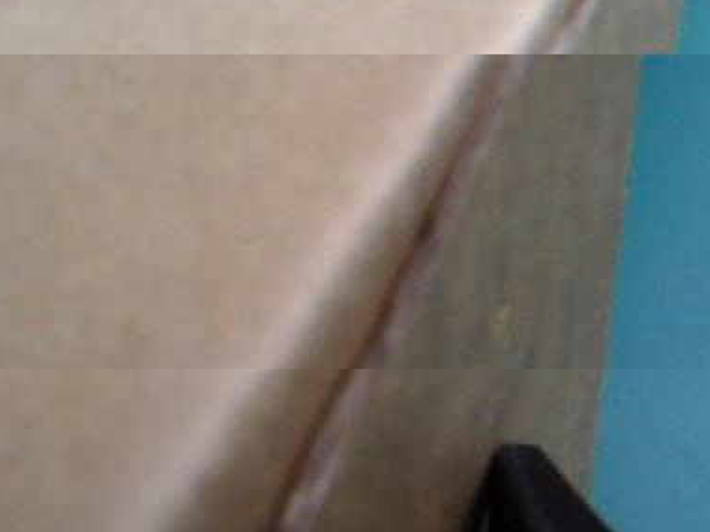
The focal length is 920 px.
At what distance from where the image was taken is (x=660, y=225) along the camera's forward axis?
281 millimetres

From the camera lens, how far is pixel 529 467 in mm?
115

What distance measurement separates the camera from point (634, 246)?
279 millimetres

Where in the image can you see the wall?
(190, 263)

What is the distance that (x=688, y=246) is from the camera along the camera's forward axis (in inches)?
10.83

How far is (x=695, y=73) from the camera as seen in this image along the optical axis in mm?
307

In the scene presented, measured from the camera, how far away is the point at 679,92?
30.5 centimetres

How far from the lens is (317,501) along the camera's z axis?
67 millimetres
